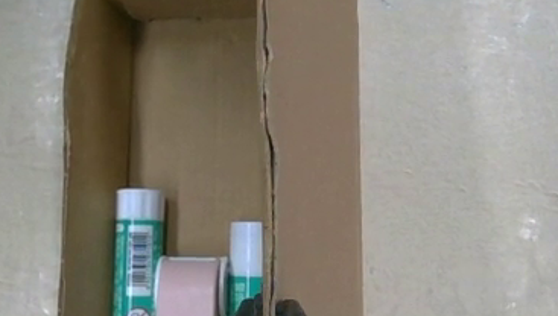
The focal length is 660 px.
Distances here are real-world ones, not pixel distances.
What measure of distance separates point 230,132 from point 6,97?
0.334ft

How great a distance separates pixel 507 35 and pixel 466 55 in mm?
20

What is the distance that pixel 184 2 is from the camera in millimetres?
274

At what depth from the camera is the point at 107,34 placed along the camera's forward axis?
27.2 cm

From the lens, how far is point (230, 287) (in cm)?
26.5

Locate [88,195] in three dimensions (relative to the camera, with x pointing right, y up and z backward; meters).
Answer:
(-0.075, -0.015, -0.260)

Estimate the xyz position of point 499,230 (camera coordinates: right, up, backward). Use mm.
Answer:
(94, -31, -279)

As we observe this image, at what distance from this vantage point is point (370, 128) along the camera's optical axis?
28.7 centimetres

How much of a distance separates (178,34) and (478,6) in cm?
13.3

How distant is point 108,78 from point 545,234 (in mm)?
194

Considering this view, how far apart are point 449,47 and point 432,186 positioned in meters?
0.062

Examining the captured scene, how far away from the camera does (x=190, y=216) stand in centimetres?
28.0

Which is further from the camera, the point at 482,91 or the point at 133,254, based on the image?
the point at 482,91

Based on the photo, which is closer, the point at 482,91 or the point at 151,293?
the point at 151,293

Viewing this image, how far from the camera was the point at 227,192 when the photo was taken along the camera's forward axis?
28.1 cm

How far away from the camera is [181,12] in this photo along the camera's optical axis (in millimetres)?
284

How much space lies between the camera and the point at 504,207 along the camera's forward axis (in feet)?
0.919

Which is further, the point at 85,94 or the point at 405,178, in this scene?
the point at 405,178

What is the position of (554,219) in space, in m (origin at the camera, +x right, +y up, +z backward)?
(0.117, -0.026, -0.279)

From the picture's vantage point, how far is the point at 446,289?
10.84 inches

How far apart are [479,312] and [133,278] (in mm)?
143
